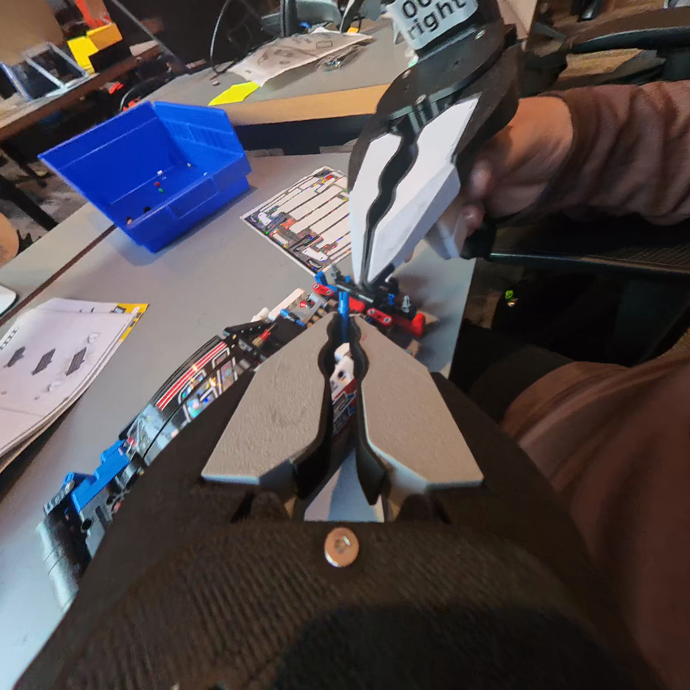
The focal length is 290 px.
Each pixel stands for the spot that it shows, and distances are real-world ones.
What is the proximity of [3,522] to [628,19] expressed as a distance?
1.02 meters

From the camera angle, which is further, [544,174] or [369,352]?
[544,174]

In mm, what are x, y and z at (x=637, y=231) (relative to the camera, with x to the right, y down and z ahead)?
(253, -98, 250)

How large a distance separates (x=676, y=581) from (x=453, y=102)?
0.23m

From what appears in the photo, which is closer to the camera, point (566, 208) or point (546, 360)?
point (566, 208)

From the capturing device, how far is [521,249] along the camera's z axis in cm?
27.6

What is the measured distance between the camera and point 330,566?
48 mm

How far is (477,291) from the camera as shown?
1.09 m

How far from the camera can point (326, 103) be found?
0.43 meters

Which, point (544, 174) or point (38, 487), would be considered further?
point (38, 487)

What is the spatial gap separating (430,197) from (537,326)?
0.71 m

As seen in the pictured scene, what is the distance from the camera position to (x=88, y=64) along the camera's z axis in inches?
62.41

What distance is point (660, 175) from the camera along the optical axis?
0.20 metres

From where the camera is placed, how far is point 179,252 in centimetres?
41.2

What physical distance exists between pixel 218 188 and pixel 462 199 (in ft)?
1.30

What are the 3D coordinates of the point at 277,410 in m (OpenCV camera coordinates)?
(-0.019, 0.018, 0.081)

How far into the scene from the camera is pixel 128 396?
28.2 centimetres
